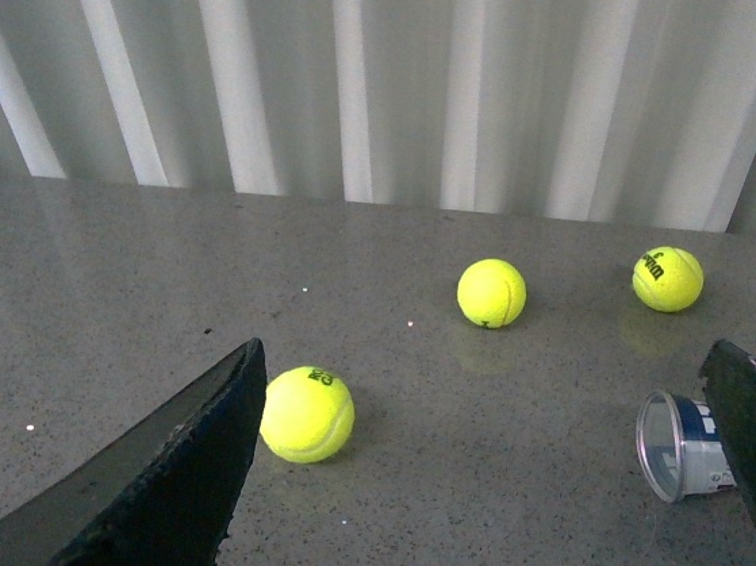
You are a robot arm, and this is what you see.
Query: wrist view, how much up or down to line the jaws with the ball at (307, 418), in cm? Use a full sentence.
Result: Seen from the wrist camera, the ball at (307, 418) sits off the gripper axis vertically, at 21.0 centimeters down.
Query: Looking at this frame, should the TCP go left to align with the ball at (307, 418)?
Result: yes
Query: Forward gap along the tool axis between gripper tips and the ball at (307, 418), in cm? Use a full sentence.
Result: Only counting the approach direction, the ball at (307, 418) is forward of the fingertip plane by 17.9 centimeters.
